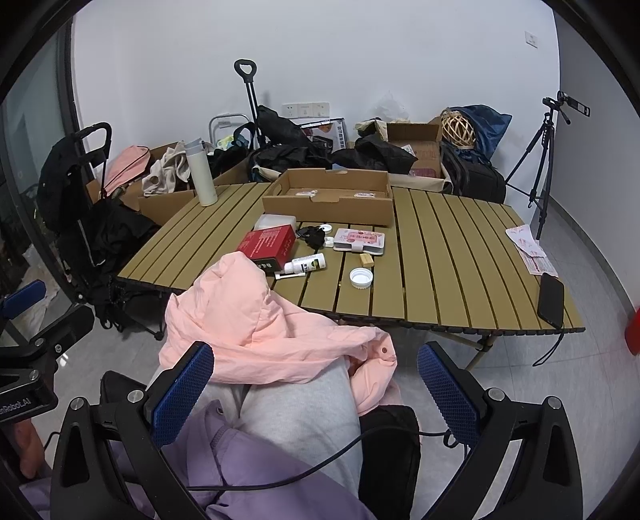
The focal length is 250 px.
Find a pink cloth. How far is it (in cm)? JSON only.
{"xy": [263, 340], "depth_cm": 29.5}
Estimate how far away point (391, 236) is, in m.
0.540
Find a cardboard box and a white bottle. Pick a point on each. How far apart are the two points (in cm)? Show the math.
Cardboard box: at (267, 248), depth ≈ 44.9 cm
White bottle: at (312, 262), depth ≈ 45.0 cm
Gap across the image ≈ 8.6 cm
Depth gap = 45.0 - 44.9 = 0.1 cm
Distance = √(gap across the image² + depth gap²) = √(8.6² + 0.1²) = 8.6 cm
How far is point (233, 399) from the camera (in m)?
0.315
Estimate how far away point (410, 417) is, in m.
0.245
